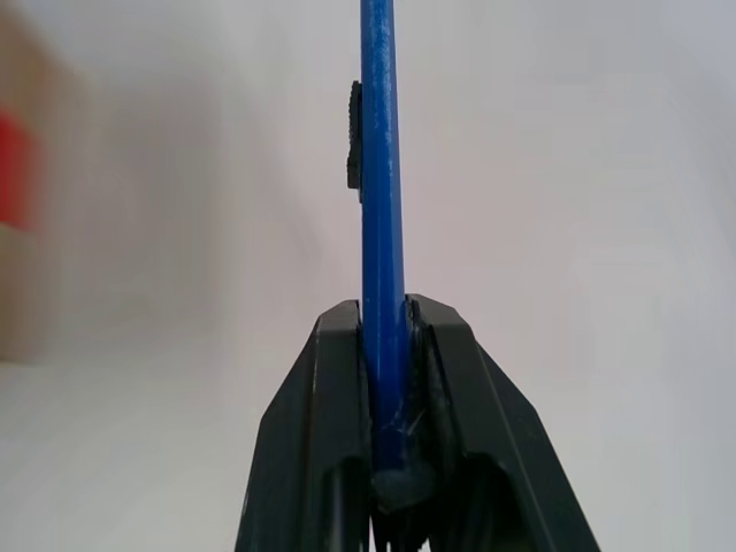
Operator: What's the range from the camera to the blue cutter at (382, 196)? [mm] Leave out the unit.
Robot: 85
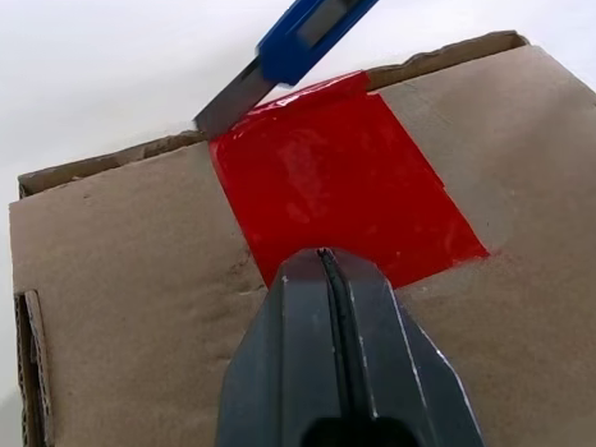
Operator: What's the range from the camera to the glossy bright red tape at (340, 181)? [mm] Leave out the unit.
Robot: 121
